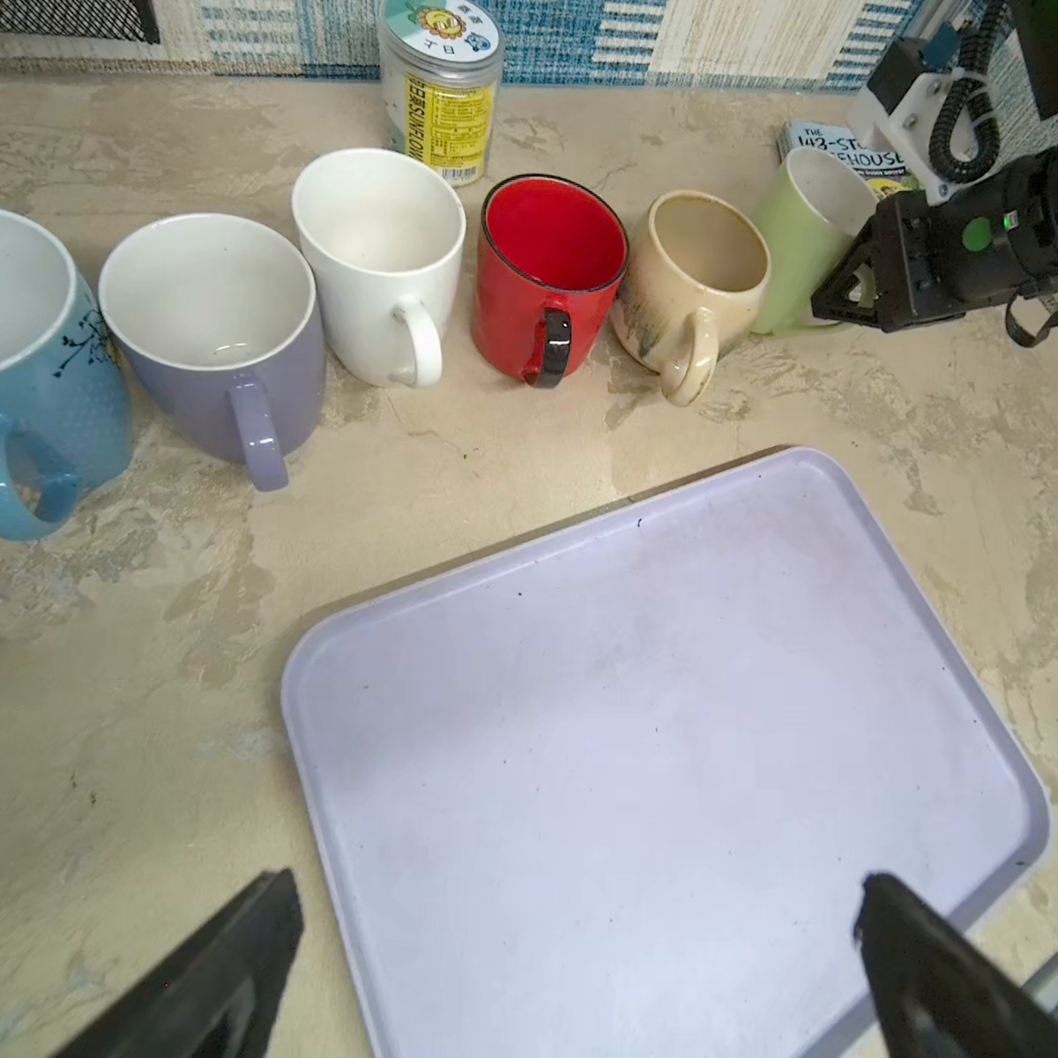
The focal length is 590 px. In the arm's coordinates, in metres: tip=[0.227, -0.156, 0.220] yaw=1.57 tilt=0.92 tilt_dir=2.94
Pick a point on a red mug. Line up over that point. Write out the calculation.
Red mug: pixel (551, 244)
Going straight down, the gripper lands at: (464, 820)
Offset right in the picture ≈ 0.033 m
Offset up in the picture ≈ 0.321 m
Picture right, in the arm's axes = (cos(yaw), sin(yaw)) = (cos(1.57), sin(1.57)) = (0.001, 1.000)
Picture up, in the arm's axes = (-sin(yaw), cos(yaw)) = (-1.000, 0.001)
Move = offset right · picture right + offset up · picture up = 0.033 · (0.001, 1.000) + 0.321 · (-1.000, 0.001) = (-0.321, 0.033) m
Goal = tip + move = (0.227, -0.156) + (-0.321, 0.033) = (-0.094, -0.123) m
Length of the move = √((-0.321)² + 0.033²) = 0.323 m
Already lined up (within 0.02 m)? 0.323 ≥ 0.02, so no
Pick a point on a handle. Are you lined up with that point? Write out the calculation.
Handle: pixel (263, 453)
Going straight down, the gripper lands at: (464, 820)
Offset right in the picture ≈ -0.101 m
Offset up in the picture ≈ 0.139 m
Picture right, in the arm's axes = (cos(yaw), sin(yaw)) = (cos(1.57), sin(1.57)) = (0.001, 1.000)
Picture up, in the arm's axes = (-sin(yaw), cos(yaw)) = (-1.000, 0.001)
Move = offset right · picture right + offset up · picture up = -0.101 · (0.001, 1.000) + 0.139 · (-1.000, 0.001) = (-0.139, -0.101) m
Goal = tip + move = (0.227, -0.156) + (-0.139, -0.101) = (0.088, -0.257) m
Length of the move = √((-0.139)² + (-0.101)²) = 0.172 m
Lined up (within 0.02 m)? 0.172 ≥ 0.02, so no
